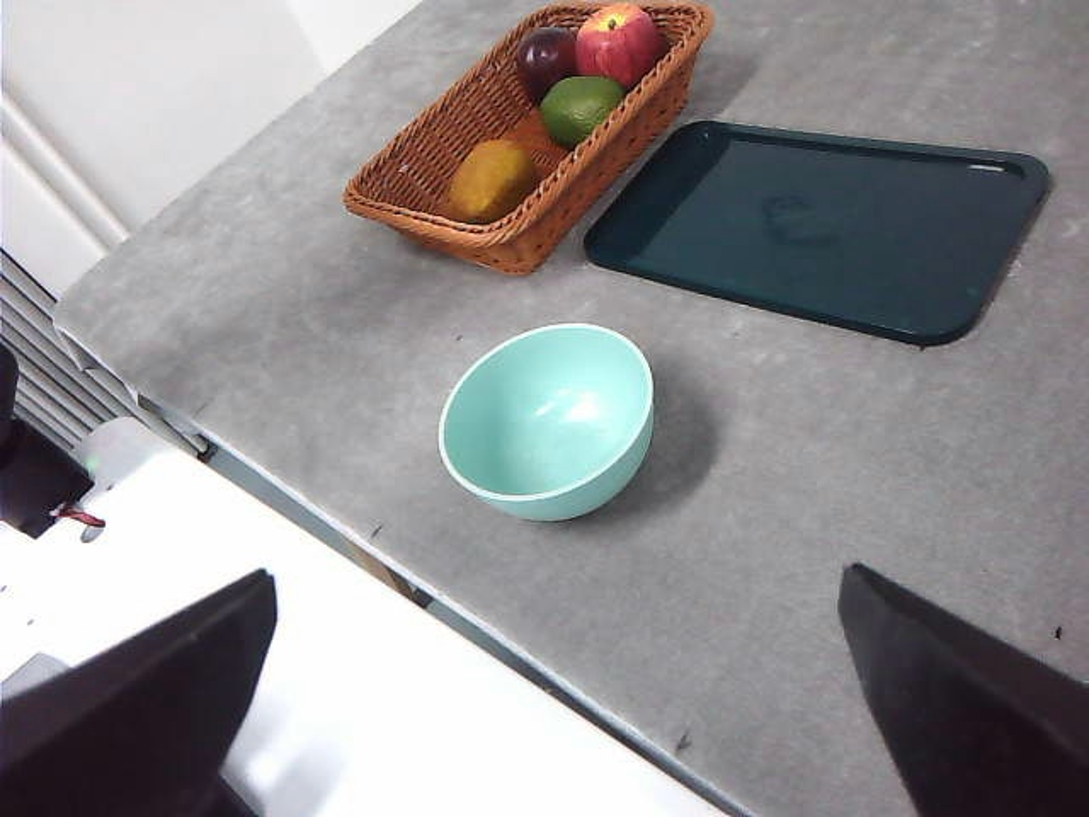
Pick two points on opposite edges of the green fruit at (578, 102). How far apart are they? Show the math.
True size: about 6.0 cm
Endpoints: (549, 133), (605, 76)
Size in the image = sqrt((605 - 549)^2 + (133 - 76)^2) = 80 px
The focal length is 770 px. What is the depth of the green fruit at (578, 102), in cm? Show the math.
Depth = focal length * true size / size in the image = 770 * 6.0 / 80 = 57.8 cm
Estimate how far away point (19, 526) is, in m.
0.541
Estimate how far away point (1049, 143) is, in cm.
48.8
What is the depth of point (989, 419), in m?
0.384
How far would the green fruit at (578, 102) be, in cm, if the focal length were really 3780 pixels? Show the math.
Depth = focal length * true size / size in the image = 3780 * 6.0 / 80 = 283.5 cm
